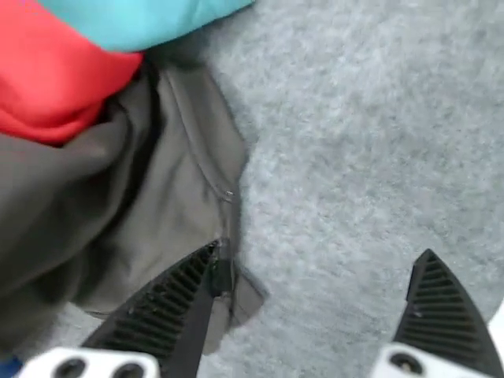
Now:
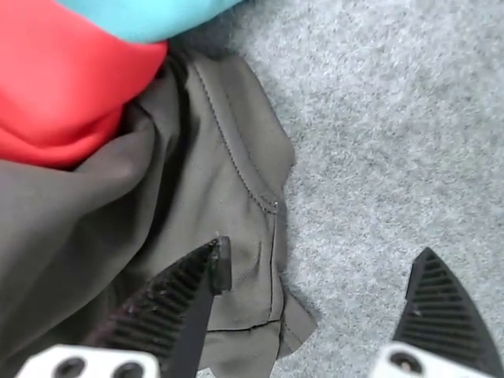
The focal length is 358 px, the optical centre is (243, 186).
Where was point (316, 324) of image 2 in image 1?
[263, 303]
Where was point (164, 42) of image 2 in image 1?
[140, 53]
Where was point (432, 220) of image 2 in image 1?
[364, 217]
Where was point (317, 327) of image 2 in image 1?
[264, 305]
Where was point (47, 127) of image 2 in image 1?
[41, 112]
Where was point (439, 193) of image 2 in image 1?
[369, 195]
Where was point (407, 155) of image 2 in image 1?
[343, 161]
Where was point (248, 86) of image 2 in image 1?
[211, 93]
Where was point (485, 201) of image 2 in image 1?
[408, 204]
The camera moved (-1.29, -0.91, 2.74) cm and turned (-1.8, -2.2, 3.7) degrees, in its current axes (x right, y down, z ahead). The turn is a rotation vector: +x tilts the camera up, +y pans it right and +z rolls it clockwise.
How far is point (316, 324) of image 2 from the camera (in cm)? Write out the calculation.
Same point in image 1: (263, 303)
Lens distortion: small
Without the rotation = (263, 303) rotated by (1.8, 2.2, -3.7) degrees = (284, 289)
Shift in y = 289 − 324 = -35 px
Pixels from centre = 289 − 186 = 103 px
Depth = (focal length × move down − pixels from centre × move ahead) ÷ shift = (358 × (-0.91) − 103 × 2.74) ÷ (-35) = (-325.78 − 282.22) ÷ (-35) = -608 ÷ (-35) = 17.4 cm
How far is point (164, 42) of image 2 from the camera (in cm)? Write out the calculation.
Same point in image 1: (140, 53)
Lens distortion: small
Without the rotation = (140, 53) rotated by (1.8, 2.2, -3.7) degrees = (145, 48)
Shift in x = 145 − 164 = -19 px
Pixels from centre = 145 − 243 = -98 px
Depth = (focal length × move right − pixels from centre × move ahead) ÷ shift = (358 × (-1.29) − (-98) × 2.74) ÷ (-19) = (-461.82 − (-268.52)) ÷ (-19) = -193.3 ÷ (-19) = 10.2 cm
